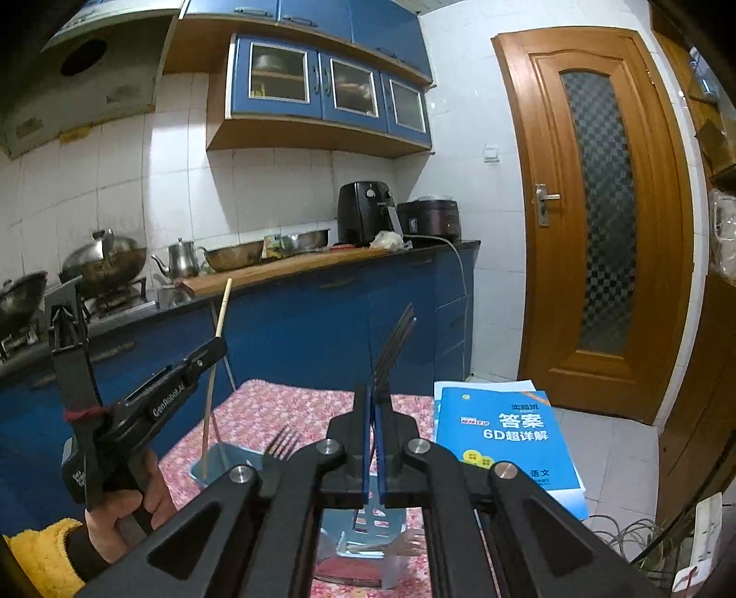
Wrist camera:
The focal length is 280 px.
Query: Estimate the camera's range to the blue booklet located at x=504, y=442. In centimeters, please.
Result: About 33.2 centimeters.
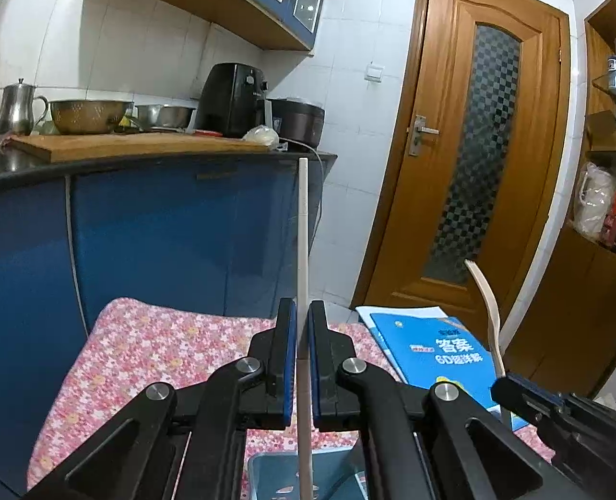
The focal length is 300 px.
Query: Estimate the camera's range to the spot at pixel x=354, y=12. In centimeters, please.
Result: About 114.2 centimeters.
